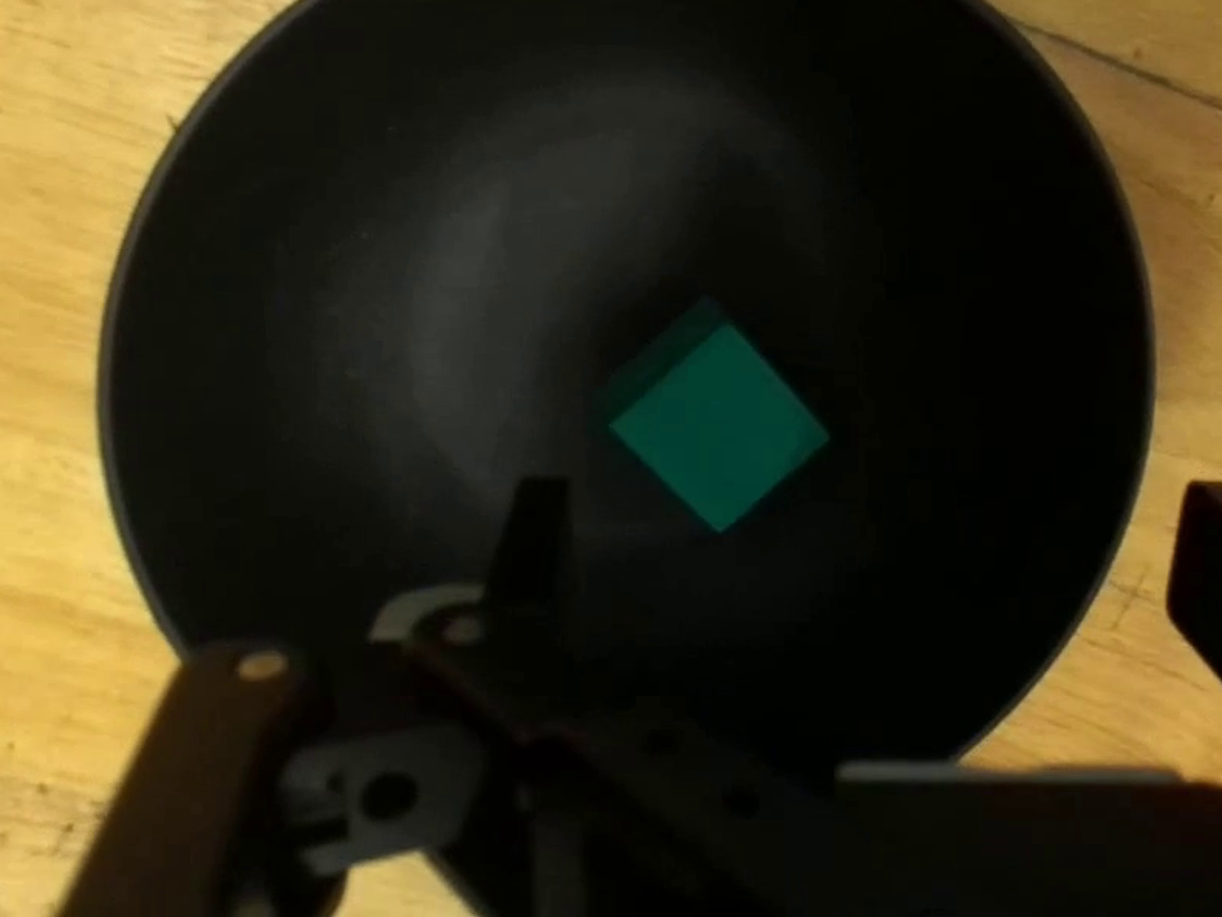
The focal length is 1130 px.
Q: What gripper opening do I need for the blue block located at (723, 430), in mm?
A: About 39 millimeters.
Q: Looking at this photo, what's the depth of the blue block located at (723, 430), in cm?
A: It's about 22.2 centimeters away.
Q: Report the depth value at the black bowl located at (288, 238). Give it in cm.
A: 20.5 centimeters, roughly.
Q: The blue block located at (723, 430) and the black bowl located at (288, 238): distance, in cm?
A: I'd say 8.9 centimeters.
